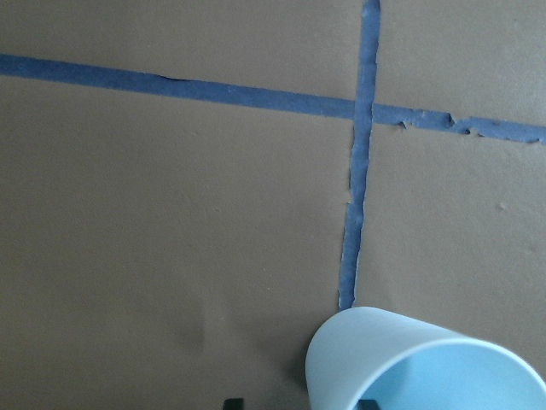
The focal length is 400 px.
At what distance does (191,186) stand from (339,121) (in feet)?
0.266

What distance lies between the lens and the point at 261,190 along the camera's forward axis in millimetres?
197

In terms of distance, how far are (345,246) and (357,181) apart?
1.32 inches

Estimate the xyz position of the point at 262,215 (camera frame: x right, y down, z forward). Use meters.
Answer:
(-0.006, 0.004, 0.197)

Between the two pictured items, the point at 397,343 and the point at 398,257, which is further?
the point at 398,257

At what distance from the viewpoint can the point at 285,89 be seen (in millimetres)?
199

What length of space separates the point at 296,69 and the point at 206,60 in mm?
45

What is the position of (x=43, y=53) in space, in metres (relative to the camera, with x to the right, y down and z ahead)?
(-0.109, -0.073, 0.186)

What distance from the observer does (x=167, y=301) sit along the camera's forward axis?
0.629ft

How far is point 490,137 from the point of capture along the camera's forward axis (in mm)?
211

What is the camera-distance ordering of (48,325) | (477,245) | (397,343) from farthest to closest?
(477,245)
(48,325)
(397,343)

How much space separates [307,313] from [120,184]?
0.364 feet

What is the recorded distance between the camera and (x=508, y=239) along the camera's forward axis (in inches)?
8.34

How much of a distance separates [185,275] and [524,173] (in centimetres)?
18.6

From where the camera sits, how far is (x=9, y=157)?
0.184m

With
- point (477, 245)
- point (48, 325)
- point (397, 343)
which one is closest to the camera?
point (397, 343)

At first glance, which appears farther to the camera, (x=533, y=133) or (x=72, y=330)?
(x=533, y=133)

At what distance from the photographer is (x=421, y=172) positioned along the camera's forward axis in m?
0.206

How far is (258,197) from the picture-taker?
7.76 inches

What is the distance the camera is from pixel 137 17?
0.627 ft

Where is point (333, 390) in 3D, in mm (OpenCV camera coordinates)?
(21, 66, 142)

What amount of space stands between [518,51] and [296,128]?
5.09 inches
